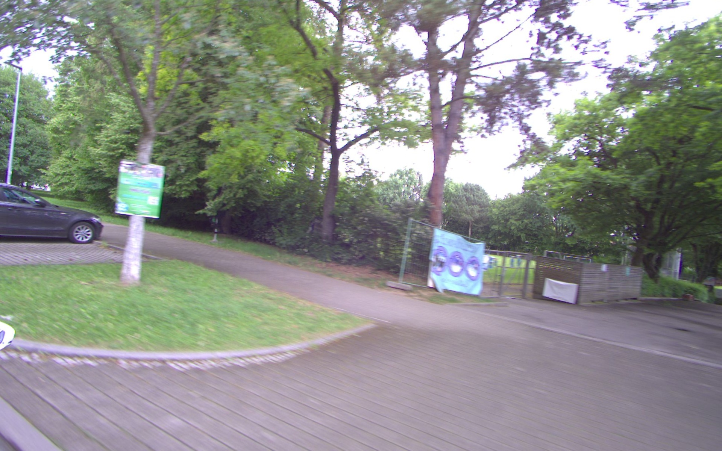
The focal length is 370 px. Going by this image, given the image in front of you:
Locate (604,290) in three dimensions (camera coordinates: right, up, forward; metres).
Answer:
(10.28, -2.25, 15.75)

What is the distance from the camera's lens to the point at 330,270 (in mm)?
11696

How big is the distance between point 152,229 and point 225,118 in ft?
43.0

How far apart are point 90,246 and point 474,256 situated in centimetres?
1135

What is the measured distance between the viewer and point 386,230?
40.1 feet

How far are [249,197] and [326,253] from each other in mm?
4902

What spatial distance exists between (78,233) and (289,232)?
8166mm

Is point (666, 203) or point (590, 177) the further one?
point (666, 203)

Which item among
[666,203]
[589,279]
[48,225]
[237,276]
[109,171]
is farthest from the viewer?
[666,203]

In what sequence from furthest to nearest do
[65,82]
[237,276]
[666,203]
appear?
[666,203] → [237,276] → [65,82]

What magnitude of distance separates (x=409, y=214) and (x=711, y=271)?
117 ft

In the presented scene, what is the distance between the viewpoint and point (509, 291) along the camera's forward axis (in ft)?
58.1

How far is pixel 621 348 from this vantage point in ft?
22.9

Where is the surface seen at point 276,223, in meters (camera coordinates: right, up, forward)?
(-4.08, 0.53, 17.56)

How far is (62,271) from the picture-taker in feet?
21.1

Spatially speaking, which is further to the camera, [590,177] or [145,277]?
[590,177]

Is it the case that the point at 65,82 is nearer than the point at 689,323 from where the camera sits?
Yes

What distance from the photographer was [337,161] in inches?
541

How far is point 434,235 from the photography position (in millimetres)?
11288

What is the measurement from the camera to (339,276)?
36.4ft

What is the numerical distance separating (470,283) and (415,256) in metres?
2.03

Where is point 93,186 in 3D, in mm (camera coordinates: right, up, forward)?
(-14816, 2589, 20459)

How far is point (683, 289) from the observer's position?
25.2 metres
